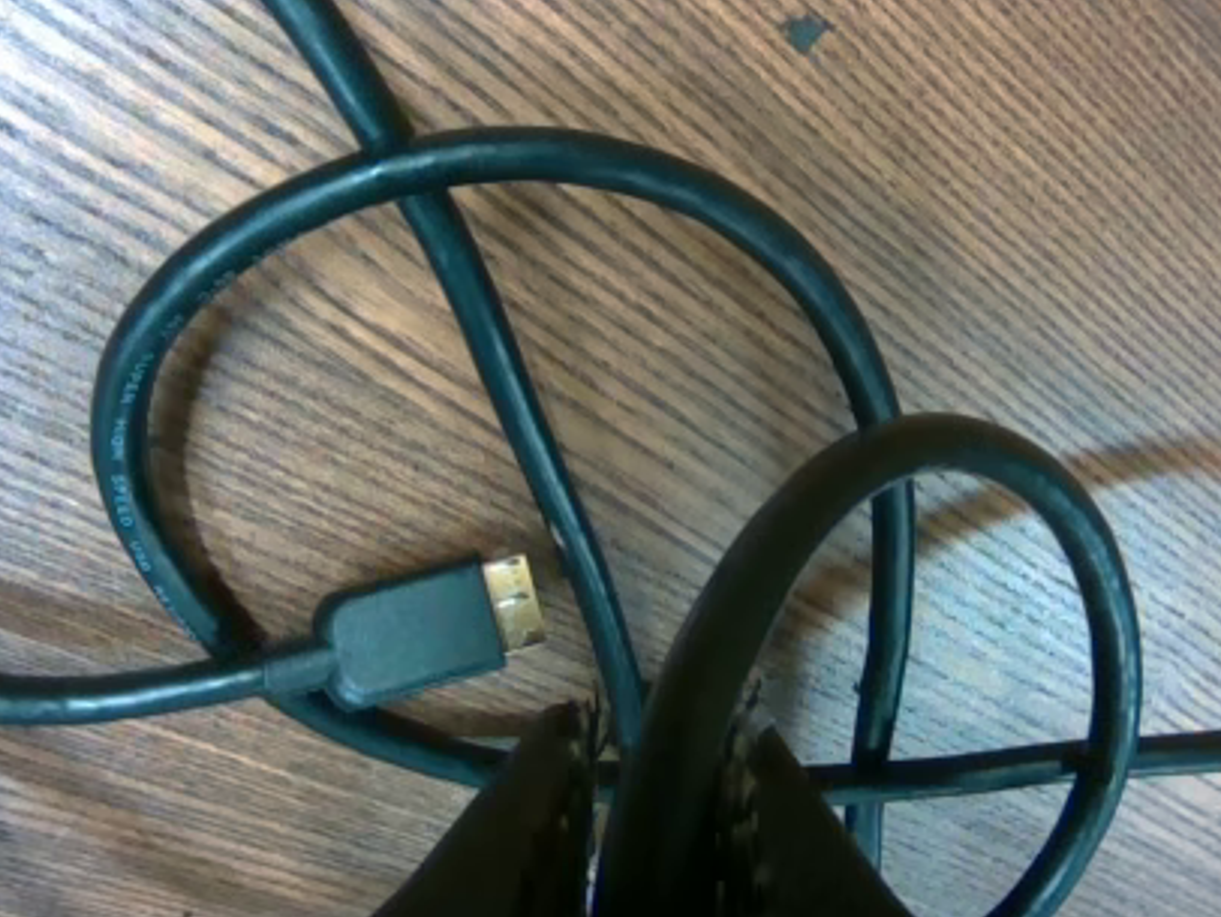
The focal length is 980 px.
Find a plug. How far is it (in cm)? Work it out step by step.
Position in the image: (419, 632)
Edges: (335, 654), (536, 602)
Size in the image = √((536 − 335)² + (654 − 602)²) = 208 px
Real size ≈ 2.6 cm
Distance from the camera = focal length × real size / size in the image = 980 × 2.6 / 208 = 12.2 cm
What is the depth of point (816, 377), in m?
0.137
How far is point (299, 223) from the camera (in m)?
0.106
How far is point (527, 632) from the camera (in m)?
0.129
